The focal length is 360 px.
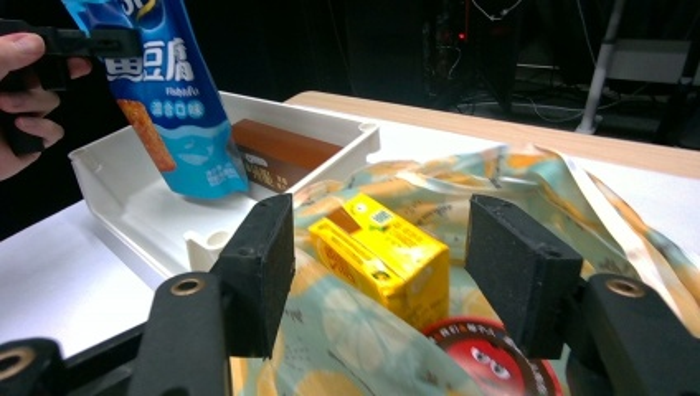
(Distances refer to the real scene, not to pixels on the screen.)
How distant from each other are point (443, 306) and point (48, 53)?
0.371 meters

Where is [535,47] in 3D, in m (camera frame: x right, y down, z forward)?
(0.994, -0.803, 1.899)

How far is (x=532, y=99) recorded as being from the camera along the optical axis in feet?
6.083

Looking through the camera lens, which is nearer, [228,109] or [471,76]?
[228,109]

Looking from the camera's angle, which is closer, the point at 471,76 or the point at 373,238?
the point at 373,238

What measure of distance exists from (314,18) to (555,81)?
4.290ft

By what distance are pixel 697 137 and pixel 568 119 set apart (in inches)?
37.95

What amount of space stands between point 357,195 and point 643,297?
154 millimetres

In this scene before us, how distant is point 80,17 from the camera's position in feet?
1.022

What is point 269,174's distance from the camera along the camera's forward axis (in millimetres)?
393

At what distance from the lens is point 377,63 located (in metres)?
1.603

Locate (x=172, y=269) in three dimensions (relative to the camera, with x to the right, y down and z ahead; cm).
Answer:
(-16.2, 6.6, 32.8)

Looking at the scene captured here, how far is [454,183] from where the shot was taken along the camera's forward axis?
8.68 inches

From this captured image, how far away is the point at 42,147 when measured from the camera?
330 mm

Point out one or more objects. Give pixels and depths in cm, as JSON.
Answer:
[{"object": "yellow carton", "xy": [383, 251], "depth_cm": 16.9}]

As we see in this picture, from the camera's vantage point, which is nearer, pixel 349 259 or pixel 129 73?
pixel 349 259

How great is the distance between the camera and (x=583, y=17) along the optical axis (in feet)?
4.931

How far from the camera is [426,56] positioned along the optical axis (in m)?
1.628
